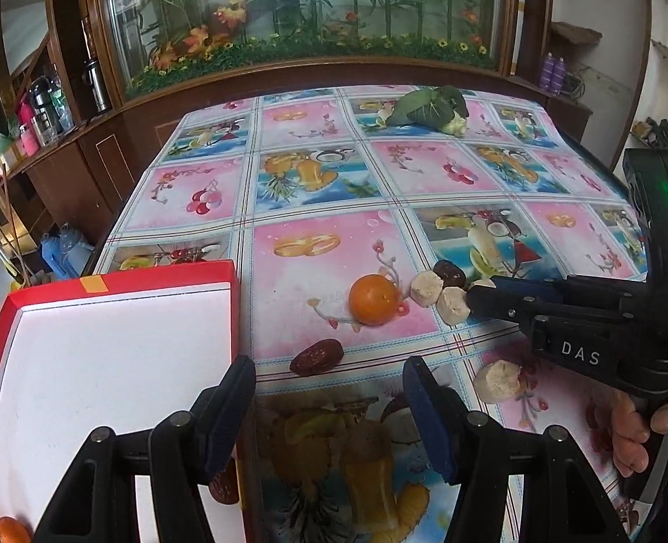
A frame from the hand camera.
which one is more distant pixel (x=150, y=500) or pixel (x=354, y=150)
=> Pixel (x=354, y=150)
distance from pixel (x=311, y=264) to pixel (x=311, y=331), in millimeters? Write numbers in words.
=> Fifty-eight millimetres
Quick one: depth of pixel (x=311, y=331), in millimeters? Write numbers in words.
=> One hundred ninety millimetres
